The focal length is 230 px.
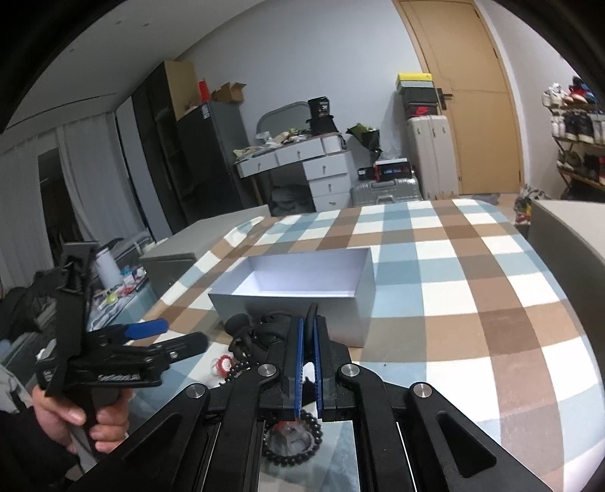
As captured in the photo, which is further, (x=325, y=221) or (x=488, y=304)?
(x=325, y=221)

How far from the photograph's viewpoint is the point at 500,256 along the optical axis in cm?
26.6

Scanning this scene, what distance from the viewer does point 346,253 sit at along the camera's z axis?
277mm

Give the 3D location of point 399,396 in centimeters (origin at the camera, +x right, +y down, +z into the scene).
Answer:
(3.1, 4.6, 6.7)

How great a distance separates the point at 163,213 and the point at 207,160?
1140 mm

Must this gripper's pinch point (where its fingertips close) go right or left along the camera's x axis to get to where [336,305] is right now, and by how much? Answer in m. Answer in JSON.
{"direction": "right", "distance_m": 0.023}

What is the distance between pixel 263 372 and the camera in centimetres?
7.7

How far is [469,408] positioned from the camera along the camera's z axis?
0.399 ft

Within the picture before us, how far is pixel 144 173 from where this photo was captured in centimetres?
230.2

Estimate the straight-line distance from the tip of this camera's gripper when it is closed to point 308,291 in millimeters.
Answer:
199

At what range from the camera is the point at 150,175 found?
2.29 metres

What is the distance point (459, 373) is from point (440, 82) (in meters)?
2.30

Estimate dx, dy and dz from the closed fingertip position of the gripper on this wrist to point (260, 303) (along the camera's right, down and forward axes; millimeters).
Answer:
(-51, 6, 109)

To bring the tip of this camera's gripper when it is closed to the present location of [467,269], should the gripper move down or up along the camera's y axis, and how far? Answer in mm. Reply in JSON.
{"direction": "up", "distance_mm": 27}

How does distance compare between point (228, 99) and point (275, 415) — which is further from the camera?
point (228, 99)

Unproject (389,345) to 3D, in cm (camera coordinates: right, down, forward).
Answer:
(8.0, 8.1, 21.0)

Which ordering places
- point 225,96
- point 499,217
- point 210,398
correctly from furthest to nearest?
1. point 225,96
2. point 499,217
3. point 210,398

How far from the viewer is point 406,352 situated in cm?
19.7

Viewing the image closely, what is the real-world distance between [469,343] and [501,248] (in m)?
0.21

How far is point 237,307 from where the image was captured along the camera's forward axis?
260mm

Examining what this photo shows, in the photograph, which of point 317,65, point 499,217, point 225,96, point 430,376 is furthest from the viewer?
point 225,96

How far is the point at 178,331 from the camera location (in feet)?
1.05

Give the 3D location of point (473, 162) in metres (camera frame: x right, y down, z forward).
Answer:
(1.515, -0.928, 1.603)

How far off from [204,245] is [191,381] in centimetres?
40.0

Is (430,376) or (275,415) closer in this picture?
(275,415)

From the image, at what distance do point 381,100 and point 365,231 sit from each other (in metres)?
1.86

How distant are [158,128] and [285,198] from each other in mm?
1798
